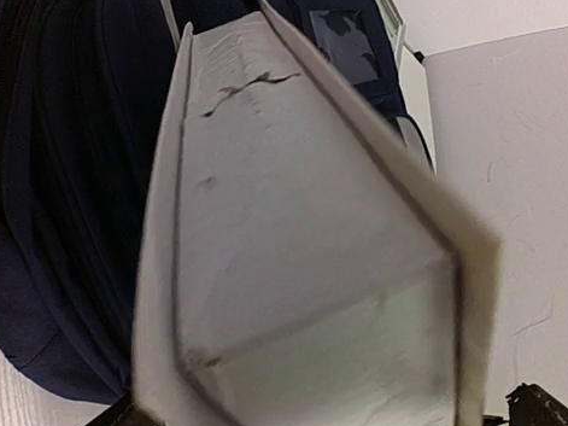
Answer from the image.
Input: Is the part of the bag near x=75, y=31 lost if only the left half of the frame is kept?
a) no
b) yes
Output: a) no
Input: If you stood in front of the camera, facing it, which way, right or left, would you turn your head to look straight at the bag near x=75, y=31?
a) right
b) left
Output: a) right
